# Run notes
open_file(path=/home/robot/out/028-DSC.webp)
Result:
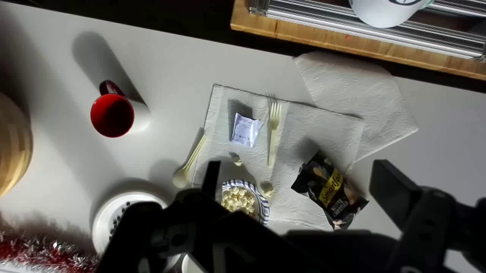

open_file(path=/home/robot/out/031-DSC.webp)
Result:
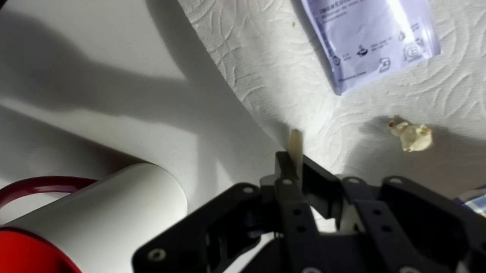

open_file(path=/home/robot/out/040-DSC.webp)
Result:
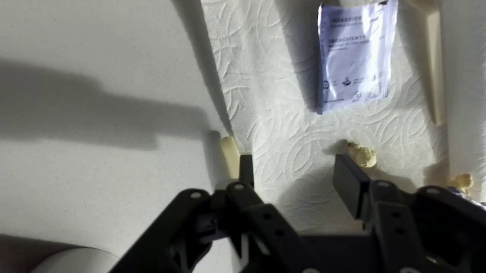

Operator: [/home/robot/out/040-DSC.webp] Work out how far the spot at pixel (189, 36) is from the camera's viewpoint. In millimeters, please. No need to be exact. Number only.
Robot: 185
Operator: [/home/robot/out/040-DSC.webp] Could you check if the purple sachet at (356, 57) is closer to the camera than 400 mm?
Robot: yep
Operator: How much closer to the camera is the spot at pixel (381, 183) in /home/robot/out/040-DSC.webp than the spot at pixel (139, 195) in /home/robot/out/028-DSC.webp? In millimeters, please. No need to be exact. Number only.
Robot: 537
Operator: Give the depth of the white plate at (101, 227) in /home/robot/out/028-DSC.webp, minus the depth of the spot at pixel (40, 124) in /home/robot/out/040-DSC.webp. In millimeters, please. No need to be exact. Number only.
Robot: 490
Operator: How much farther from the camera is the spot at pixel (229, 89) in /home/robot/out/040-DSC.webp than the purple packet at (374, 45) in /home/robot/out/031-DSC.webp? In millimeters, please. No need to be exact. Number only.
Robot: 26
